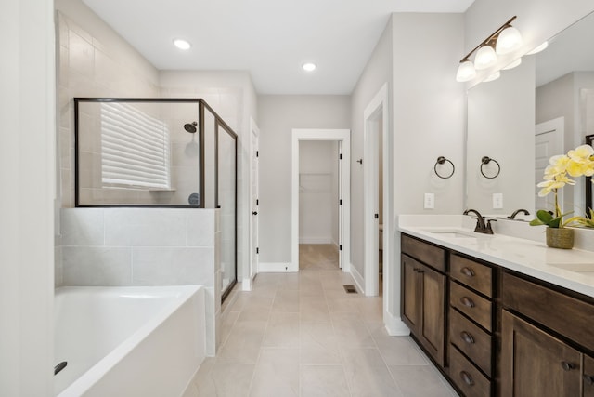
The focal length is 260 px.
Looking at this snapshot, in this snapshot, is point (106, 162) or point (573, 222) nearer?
point (573, 222)

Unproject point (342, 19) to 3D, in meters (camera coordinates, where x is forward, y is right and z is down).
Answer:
(2.24, 0.39, -1.52)

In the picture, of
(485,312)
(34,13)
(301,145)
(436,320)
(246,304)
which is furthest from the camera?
(301,145)

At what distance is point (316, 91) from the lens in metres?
3.71

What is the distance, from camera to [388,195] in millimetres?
2221

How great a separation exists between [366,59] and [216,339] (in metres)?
3.03

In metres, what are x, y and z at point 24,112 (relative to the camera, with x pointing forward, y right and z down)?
(0.43, -0.45, -0.14)

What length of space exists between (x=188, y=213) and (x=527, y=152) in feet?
7.13

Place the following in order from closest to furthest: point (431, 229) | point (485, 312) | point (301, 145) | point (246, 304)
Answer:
point (485, 312) → point (431, 229) → point (246, 304) → point (301, 145)

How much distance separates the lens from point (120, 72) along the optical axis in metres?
2.47

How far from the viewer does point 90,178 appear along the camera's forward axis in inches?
78.5

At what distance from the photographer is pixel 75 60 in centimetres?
196

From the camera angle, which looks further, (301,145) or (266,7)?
(301,145)

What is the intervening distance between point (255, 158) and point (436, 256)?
2606 millimetres

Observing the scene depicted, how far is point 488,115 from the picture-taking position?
1883 millimetres

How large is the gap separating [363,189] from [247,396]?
2287 mm

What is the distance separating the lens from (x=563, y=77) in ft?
4.46

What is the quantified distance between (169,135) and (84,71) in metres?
0.75

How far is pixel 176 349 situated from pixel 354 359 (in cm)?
117

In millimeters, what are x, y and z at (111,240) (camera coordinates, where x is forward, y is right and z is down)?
(1768, -1245, 281)

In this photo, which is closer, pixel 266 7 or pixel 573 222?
pixel 573 222

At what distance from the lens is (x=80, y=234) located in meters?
1.76

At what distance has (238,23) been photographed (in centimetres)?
231
